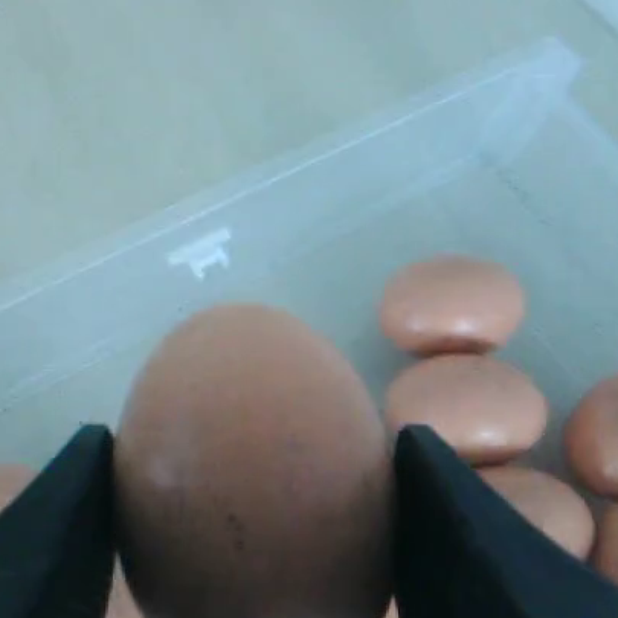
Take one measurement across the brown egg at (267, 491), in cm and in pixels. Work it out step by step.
True span ≈ 3.8 cm
Opposite edges: (116, 491), (392, 491)
Apparent span = 392 − 116 = 276 px
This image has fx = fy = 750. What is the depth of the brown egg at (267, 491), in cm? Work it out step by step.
Distance from the camera = focal length × true span ÷ apparent span = 750 × 3.8 ÷ 276 = 10.3 cm
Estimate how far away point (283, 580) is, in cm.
9.5
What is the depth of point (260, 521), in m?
0.096
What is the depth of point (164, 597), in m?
0.099
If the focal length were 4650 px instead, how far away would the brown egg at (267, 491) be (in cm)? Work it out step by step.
Distance from the camera = focal length × true span ÷ apparent span = 4650 × 3.8 ÷ 276 = 64.0 cm
